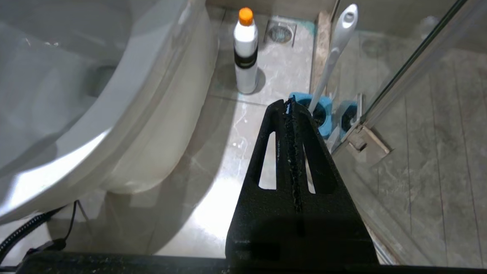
Can you tell how far the toilet brush is from the camera? Answer in a sentence. I'd estimate 42.7 cm.
distance camera the cleaner
Tell me briefly. Roughly 65.5 cm.
How much is the width of the cleaner? Answer in a sentence. My estimate is 5.7 cm.
